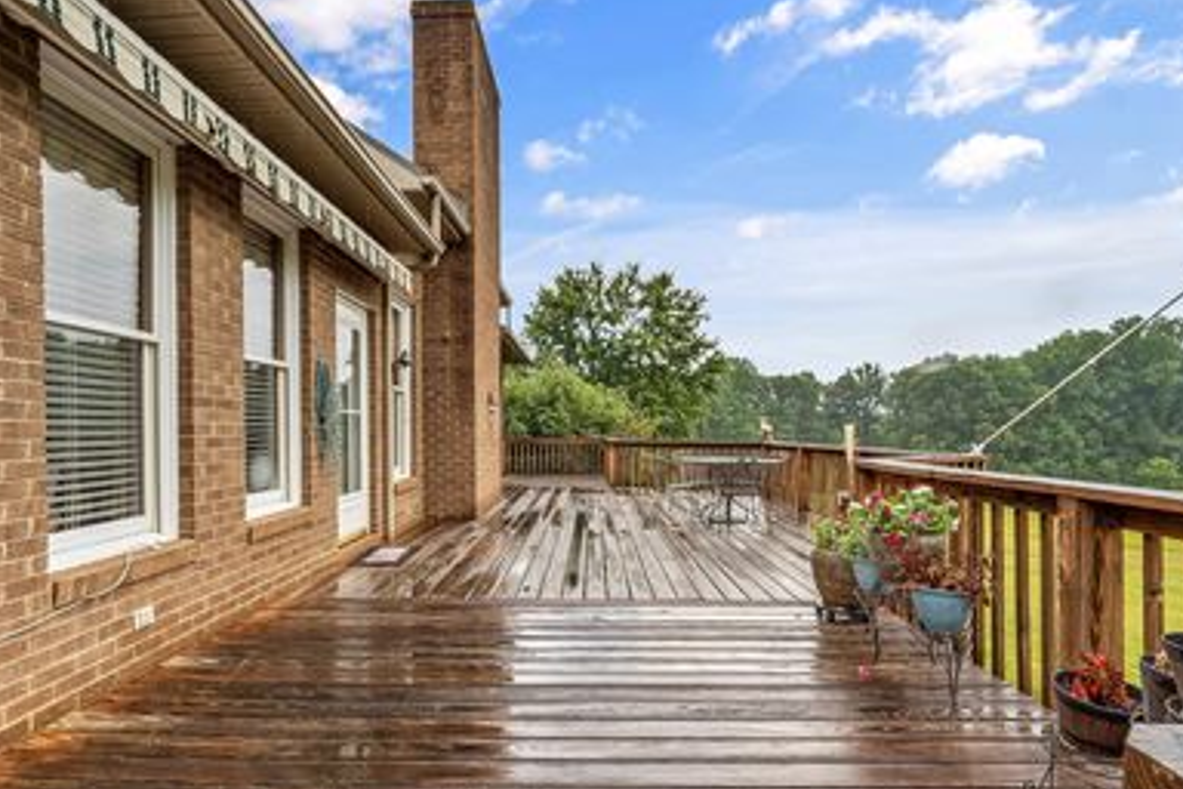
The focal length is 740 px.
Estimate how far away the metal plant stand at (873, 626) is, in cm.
368.6
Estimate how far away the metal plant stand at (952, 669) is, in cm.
302.2
